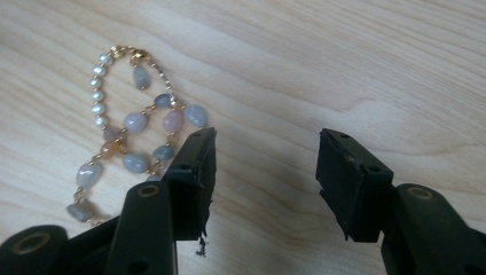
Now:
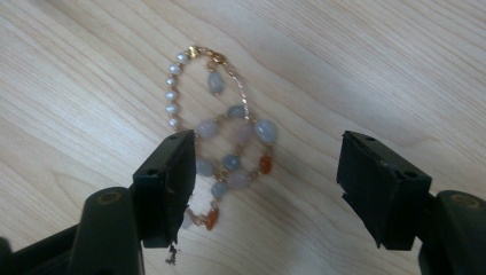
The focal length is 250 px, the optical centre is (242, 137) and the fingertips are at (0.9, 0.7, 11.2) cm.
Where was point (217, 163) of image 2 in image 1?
[149, 156]
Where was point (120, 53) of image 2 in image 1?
[45, 64]
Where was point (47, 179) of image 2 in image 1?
out of view
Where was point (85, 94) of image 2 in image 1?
[8, 109]
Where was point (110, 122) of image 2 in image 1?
[36, 133]
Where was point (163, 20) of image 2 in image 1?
[86, 28]
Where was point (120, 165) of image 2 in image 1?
[48, 177]
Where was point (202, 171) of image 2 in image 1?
[135, 167]
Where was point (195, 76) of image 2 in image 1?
[121, 75]
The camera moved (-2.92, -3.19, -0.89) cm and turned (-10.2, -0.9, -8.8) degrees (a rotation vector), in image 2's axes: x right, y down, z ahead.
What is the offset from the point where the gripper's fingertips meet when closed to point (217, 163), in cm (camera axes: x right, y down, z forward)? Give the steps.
Same point in image 1: (149, 156)
Lens distortion: small
Without the rotation = (149, 156) rotated by (10.2, 0.9, 8.8) degrees = (154, 97)
Disparity in y = 97 - 163 = -66 px
Pixels from centre = 97 - 137 = -40 px
Depth = (focal length * move down - pixels from centre * move ahead) / disparity = (250 * (-3.19) - (-40) * (-0.89)) / (-66) = (-797.5 - 35.6) / (-66) = -833.1 / (-66) = 12.6 cm
Right of the camera = (x - centre x) * depth / focal length = (217 - 242) * 12.6 / 250 = -1.3 cm
Down from the camera = (y - centre y) * depth / focal length = (163 - 137) * 12.6 / 250 = 1.3 cm
Offset = (right, down, depth) - fingertips = (-1.3, 1.3, 12.6) - (0.9, 0.7, 11.2) = (-2.2, 0.6, 1.4) cm
Between the fingers? maybe
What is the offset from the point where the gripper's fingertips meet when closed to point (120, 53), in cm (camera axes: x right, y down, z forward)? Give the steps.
Same point in image 1: (45, 64)
Lens distortion: small
Without the rotation = (45, 64) rotated by (10.2, 0.9, 8.8) degrees = (53, -18)
Disparity in y = -18 - 53 = -71 px
Pixels from centre = -18 - 137 = -155 px
Depth = (focal length * move down - pixels from centre * move ahead) / disparity = (250 * (-3.19) - (-155) * (-0.89)) / (-71) = (-797.5 - 137.95) / (-71) = -935.45 / (-71) = 13.2 cm
Right of the camera = (x - centre x) * depth / focal length = (120 - 242) * 13.2 / 250 = -6.4 cm
Down from the camera = (y - centre y) * depth / focal length = (53 - 137) * 13.2 / 250 = -4.4 cm
Offset = (right, down, depth) - fingertips = (-6.4, -4.4, 13.2) - (0.9, 0.7, 11.2) = (-7.3, -5.1, 2.0) cm
Between the fingers? no
